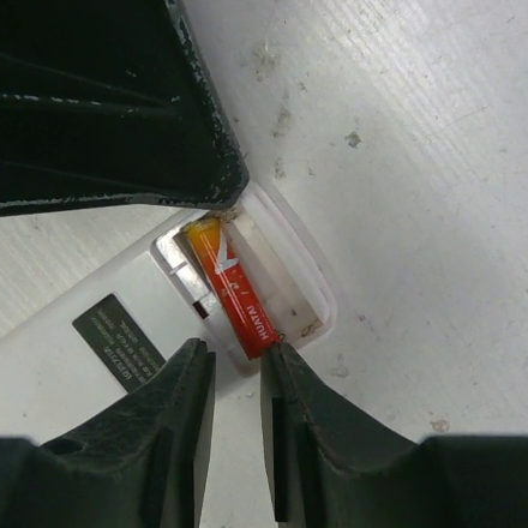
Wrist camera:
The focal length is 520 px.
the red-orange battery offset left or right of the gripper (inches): left by 0.3
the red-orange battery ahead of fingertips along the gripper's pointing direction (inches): 1.1
